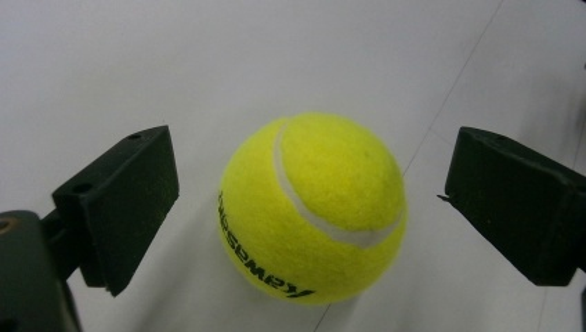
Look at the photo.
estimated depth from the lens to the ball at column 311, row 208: 3.1 inches
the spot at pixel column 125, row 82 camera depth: 5.8 inches
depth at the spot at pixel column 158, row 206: 3.2 inches
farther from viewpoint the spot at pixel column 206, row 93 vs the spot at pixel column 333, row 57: The spot at pixel column 333, row 57
